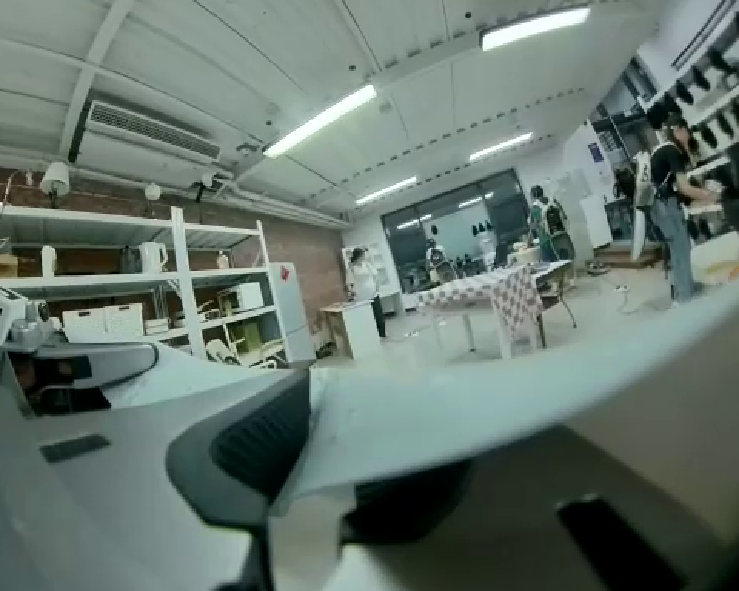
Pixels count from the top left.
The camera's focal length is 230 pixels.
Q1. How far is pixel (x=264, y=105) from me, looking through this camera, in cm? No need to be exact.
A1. 158 cm

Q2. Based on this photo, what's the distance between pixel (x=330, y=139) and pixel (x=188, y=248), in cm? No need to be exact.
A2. 222 cm

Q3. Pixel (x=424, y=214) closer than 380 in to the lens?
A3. yes

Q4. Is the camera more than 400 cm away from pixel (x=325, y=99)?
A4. no

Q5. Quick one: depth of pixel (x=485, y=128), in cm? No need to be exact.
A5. 312 cm

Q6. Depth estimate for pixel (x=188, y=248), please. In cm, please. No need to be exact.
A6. 199 cm

